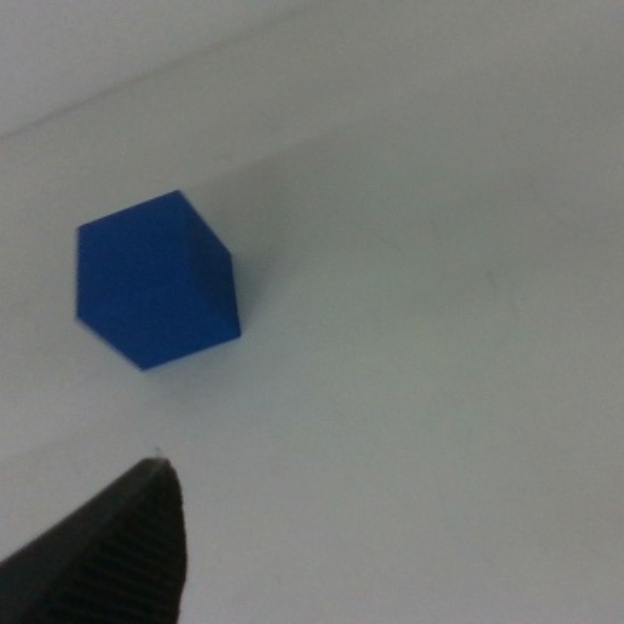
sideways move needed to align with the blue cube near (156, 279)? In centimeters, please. 10.0 centimetres to the left.
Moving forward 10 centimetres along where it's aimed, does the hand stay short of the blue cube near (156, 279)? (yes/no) Yes.
